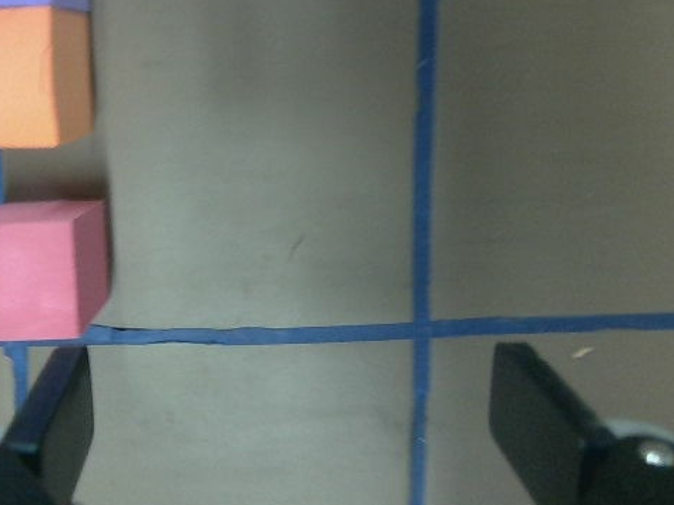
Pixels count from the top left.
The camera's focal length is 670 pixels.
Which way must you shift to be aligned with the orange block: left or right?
Relative to the end effector, the orange block falls on the left.
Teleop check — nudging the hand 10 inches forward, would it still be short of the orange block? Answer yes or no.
no
